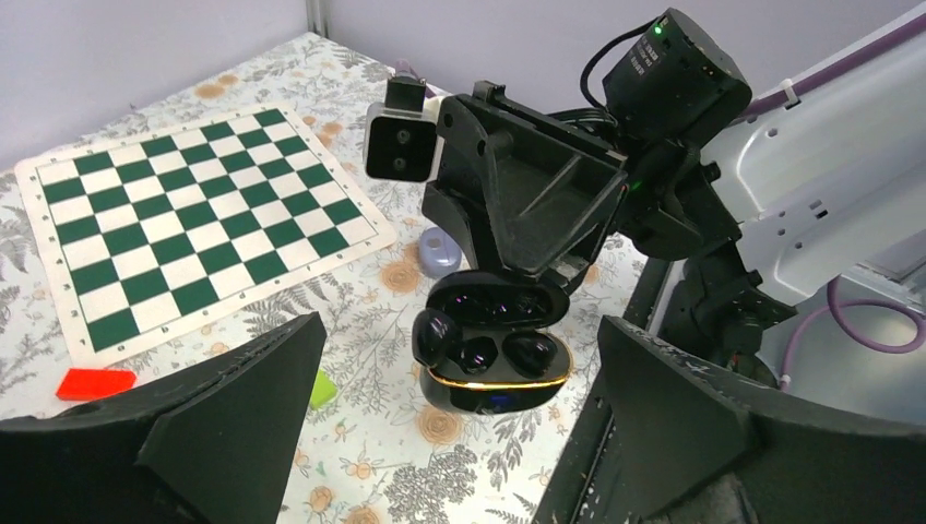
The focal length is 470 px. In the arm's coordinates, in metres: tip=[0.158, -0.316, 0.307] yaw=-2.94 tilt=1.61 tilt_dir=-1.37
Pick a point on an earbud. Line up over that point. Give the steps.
Earbud: at (529, 348)
Going straight down, the gripper lands at: (458, 327)
Gap right in the image: about 0.025 m
Gap up in the image: about 0.000 m
Image right, in the arm's axes = (cos(yaw), sin(yaw)) = (cos(-2.94), sin(-2.94)) = (-0.980, -0.200)
Image up, in the arm's axes = (-sin(yaw), cos(yaw)) = (0.200, -0.980)
Move = gap right * image right + gap up * image up = 0.025 * (-0.980, -0.200) + 0.000 * (0.200, -0.980) = (-0.025, -0.005) m
Goal = tip + move = (0.158, -0.316) + (-0.025, -0.005) = (0.133, -0.321) m
Distance to move = sqrt((-0.025)^2 + (-0.005)^2) = 0.025 m
Lined up to begin with (within 0.02 m)? 0.025 >= 0.02, so no
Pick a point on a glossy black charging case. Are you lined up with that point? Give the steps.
Glossy black charging case: at (499, 306)
Going straight down, the gripper lands at: (458, 327)
Gap right in the image: about 0.015 m
Gap up in the image: about 0.012 m
Image right, in the arm's axes = (cos(yaw), sin(yaw)) = (cos(-2.94), sin(-2.94)) = (-0.980, -0.200)
Image up, in the arm's axes = (-sin(yaw), cos(yaw)) = (0.200, -0.980)
Move = gap right * image right + gap up * image up = 0.015 * (-0.980, -0.200) + 0.012 * (0.200, -0.980) = (-0.012, -0.015) m
Goal = tip + move = (0.158, -0.316) + (-0.012, -0.015) = (0.146, -0.331) m
Distance to move = sqrt((-0.012)^2 + (-0.015)^2) = 0.019 m
Lined up (within 0.02 m)? 0.019 < 0.02, so yes
